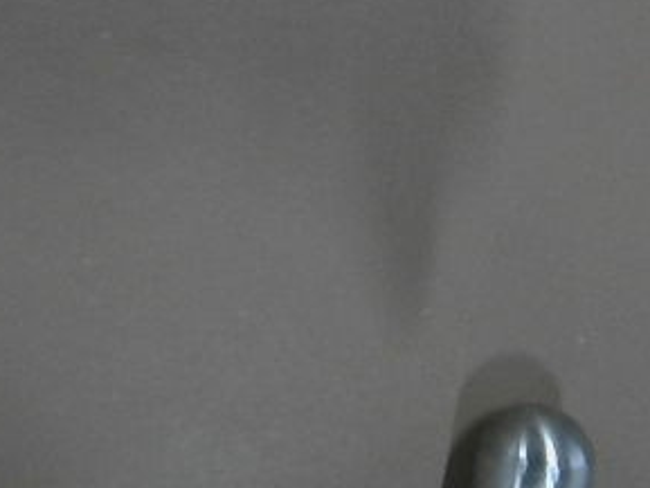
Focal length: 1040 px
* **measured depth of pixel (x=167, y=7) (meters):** 0.205
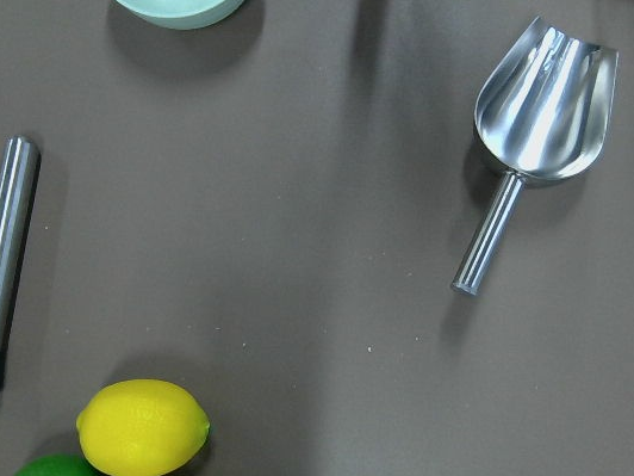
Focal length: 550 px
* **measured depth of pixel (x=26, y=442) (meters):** 0.433
